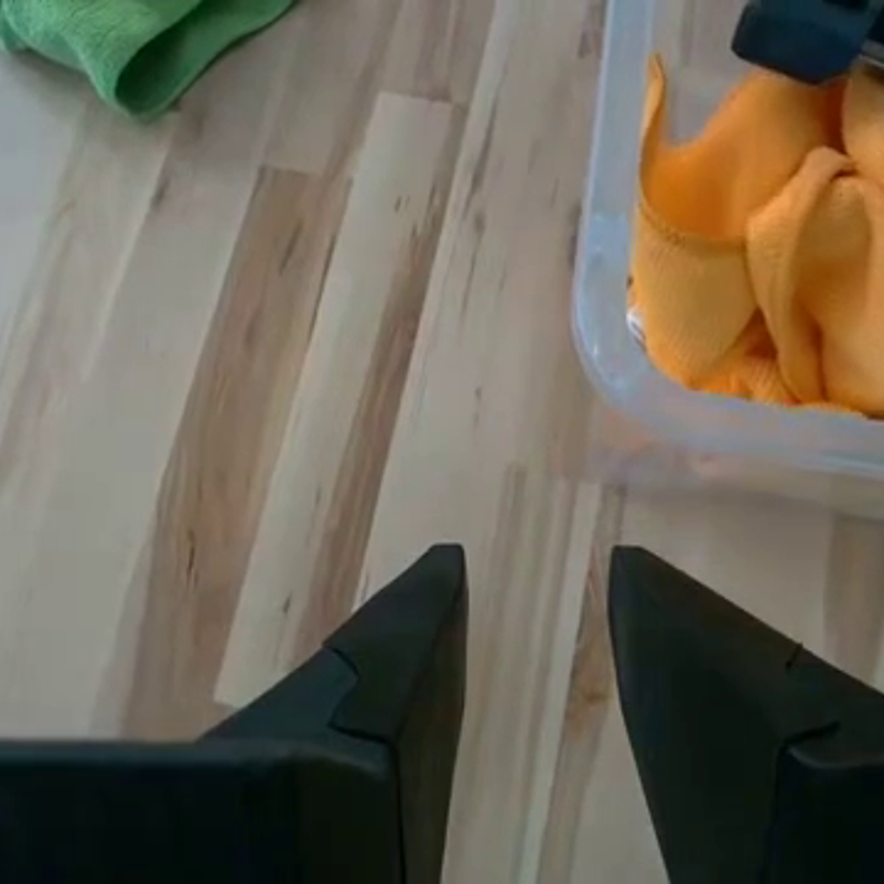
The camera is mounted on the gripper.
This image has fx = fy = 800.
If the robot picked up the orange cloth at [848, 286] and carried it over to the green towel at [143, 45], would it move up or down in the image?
up
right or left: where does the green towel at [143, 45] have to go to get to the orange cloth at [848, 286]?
right
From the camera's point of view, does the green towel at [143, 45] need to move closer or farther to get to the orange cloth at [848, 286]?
closer
